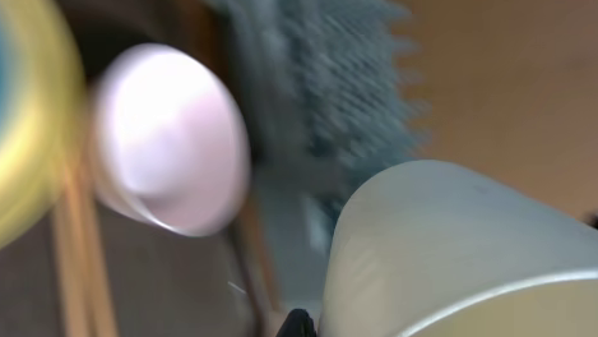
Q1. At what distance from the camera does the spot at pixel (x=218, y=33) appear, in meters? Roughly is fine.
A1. 0.39 meters.

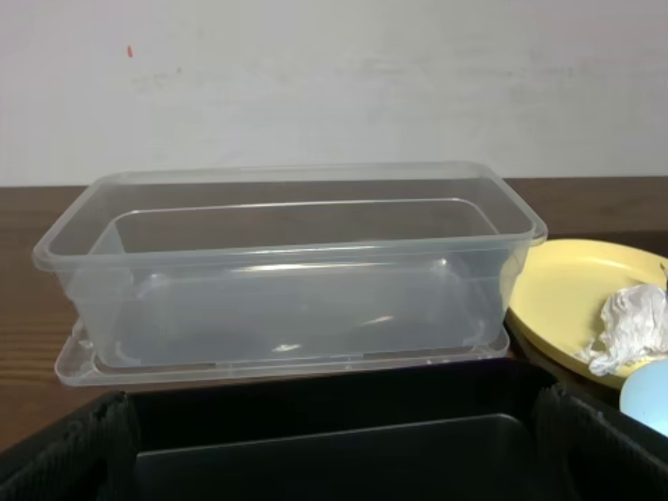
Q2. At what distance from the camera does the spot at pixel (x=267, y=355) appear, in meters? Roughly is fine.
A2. 0.32 meters.

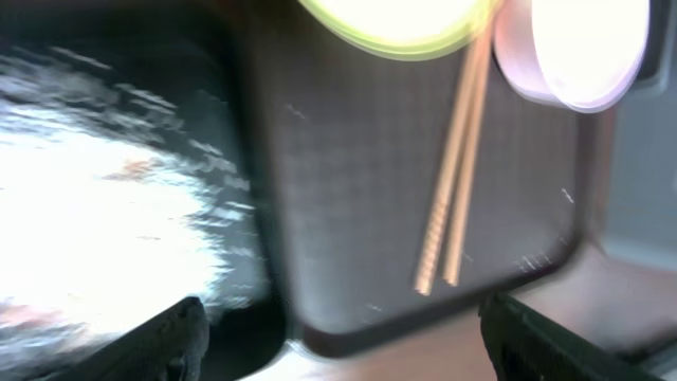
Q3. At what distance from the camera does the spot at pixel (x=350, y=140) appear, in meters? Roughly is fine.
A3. 0.23 meters.

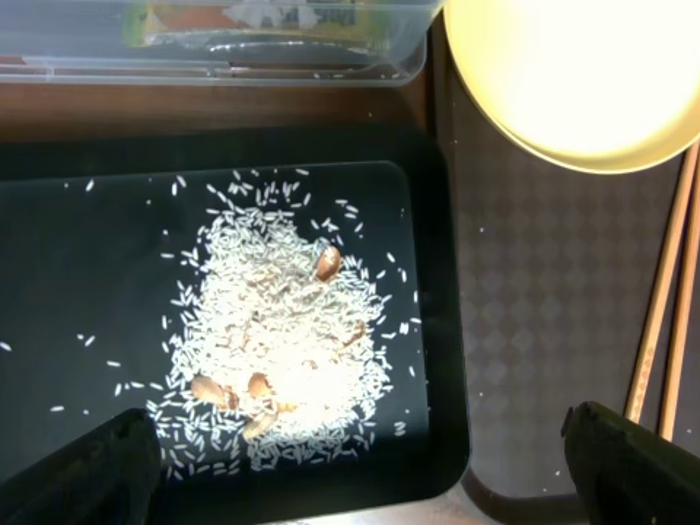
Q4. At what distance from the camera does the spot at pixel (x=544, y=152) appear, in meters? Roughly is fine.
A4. 0.27 meters.

